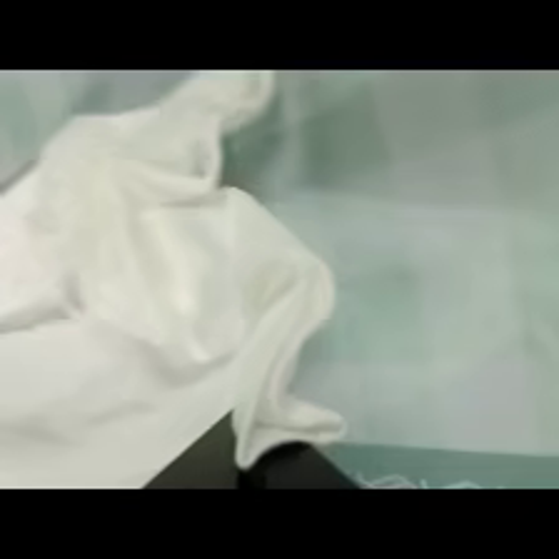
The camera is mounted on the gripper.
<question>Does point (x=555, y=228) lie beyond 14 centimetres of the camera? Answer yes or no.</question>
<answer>yes</answer>
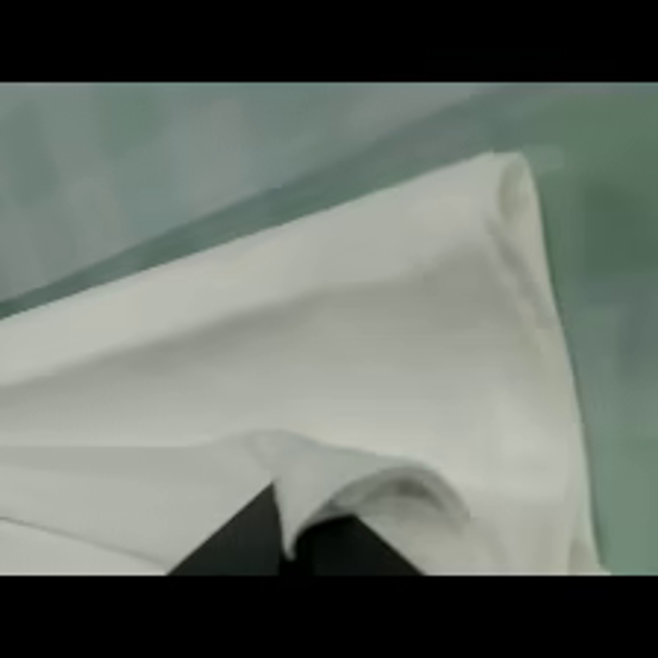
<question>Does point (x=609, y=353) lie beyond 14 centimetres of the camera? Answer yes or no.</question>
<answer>yes</answer>
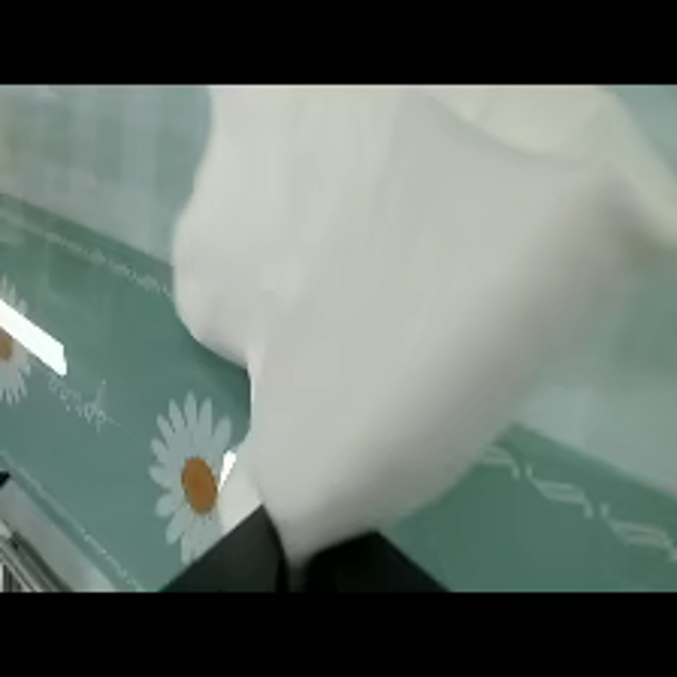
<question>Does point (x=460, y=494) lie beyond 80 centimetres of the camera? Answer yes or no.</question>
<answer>no</answer>
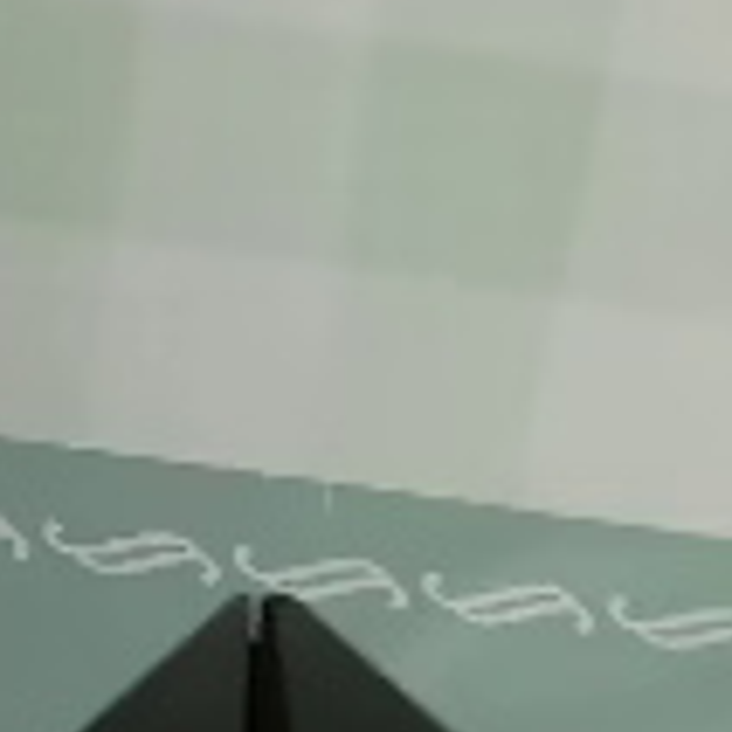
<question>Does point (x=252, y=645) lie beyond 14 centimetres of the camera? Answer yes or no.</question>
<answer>yes</answer>
